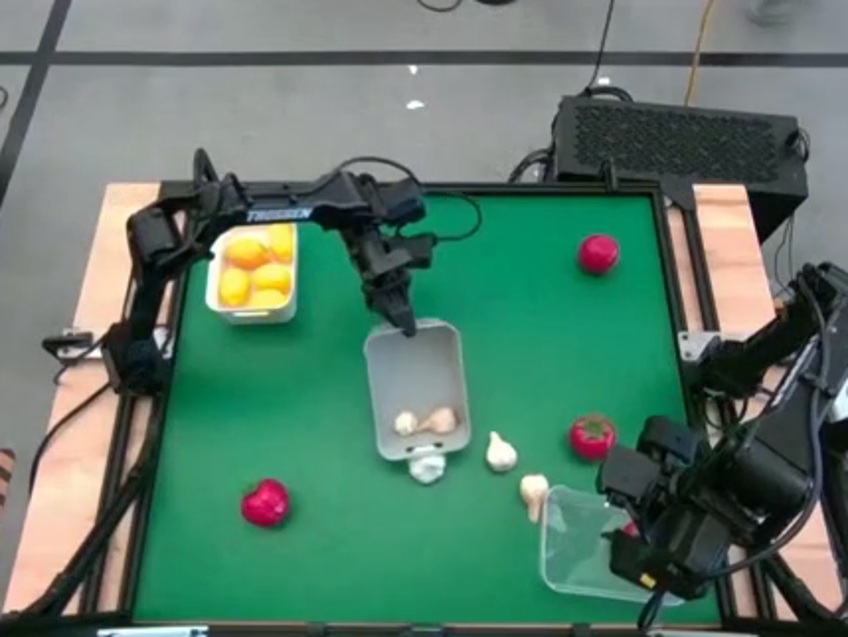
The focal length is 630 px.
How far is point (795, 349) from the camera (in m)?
0.763
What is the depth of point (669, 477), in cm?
64.9
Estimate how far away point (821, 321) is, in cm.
61.2
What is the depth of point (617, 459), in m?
0.667
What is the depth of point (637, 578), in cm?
64.4
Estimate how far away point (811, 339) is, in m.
0.604
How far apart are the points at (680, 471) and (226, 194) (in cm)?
58.8
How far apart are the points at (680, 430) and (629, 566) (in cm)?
16.8
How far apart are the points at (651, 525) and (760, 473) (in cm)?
18.1
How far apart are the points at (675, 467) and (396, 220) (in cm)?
49.3
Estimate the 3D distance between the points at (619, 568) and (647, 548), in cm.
3.6
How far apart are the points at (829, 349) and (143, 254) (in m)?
0.719
